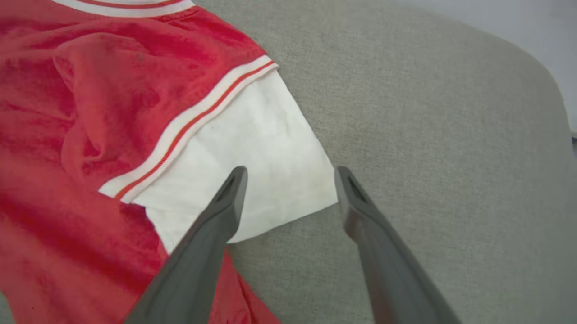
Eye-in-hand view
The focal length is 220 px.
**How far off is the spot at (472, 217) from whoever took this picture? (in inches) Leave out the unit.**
7.5

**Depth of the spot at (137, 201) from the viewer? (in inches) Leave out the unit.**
5.0

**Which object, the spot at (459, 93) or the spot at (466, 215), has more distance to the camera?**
spot at (459, 93)

